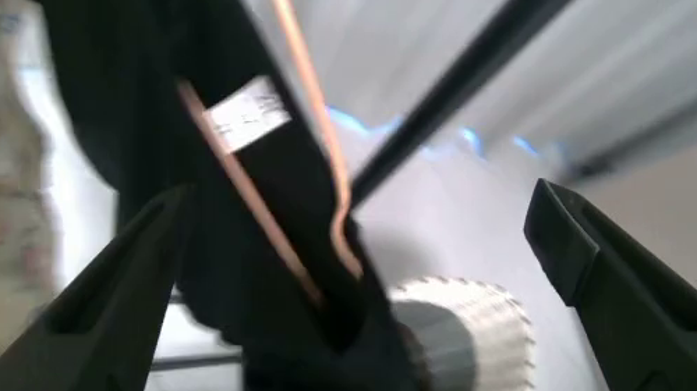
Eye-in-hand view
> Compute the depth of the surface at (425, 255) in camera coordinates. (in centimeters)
128.8
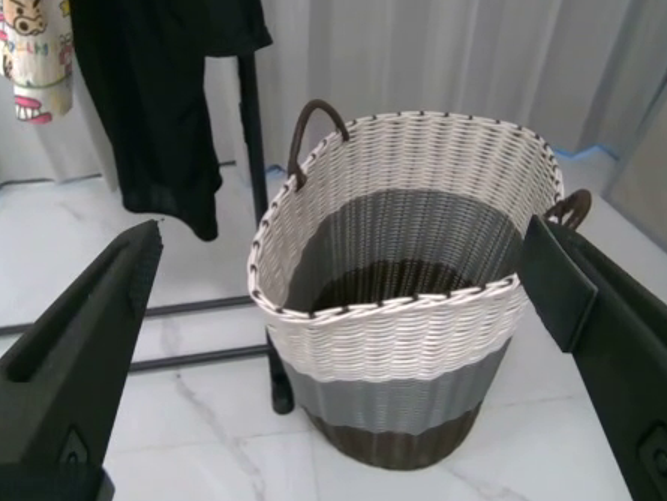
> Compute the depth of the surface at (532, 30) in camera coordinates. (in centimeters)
129.8
